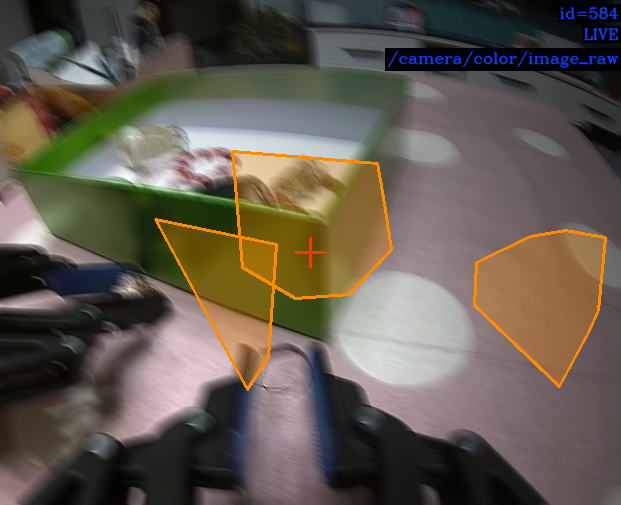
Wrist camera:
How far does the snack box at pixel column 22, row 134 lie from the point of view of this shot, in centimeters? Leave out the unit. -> 31
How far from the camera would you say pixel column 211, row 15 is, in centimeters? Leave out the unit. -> 278
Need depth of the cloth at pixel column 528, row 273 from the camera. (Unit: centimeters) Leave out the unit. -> 18
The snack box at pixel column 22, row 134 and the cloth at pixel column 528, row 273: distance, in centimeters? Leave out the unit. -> 59
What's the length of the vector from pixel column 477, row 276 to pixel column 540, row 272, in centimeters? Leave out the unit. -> 5
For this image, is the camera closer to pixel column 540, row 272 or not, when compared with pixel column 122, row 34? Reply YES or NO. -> YES
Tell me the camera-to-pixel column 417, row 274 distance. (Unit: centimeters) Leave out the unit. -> 18
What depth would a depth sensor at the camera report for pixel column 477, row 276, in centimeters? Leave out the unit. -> 18
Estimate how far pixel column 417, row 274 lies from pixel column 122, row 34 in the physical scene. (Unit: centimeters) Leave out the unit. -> 304
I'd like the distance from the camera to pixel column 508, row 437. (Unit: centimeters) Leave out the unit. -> 11
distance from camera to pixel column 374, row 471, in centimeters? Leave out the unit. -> 6
